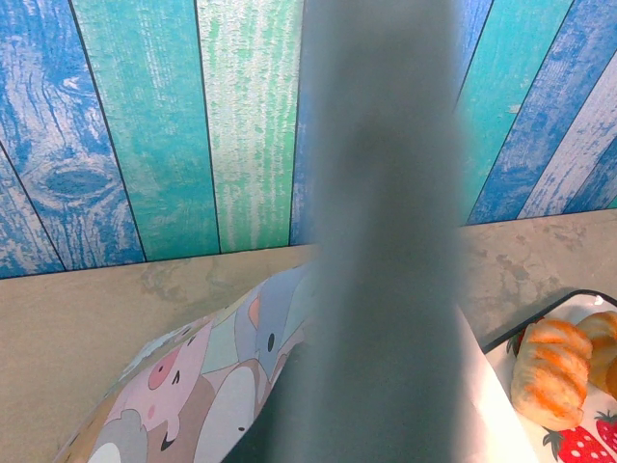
[INFO] nearer to lens (the surface at (205, 307) / the surface at (25, 429)): The surface at (25, 429)
[INFO] depth order the surface at (66, 105) vs the surface at (309, 169) - farther: The surface at (309, 169)
[INFO] depth to the surface at (107, 232): 45 cm
[INFO] the surface at (599, 22) distance from viewpoint: 41 cm
[INFO] sensor-to-surface at (64, 177) distance: 39 cm
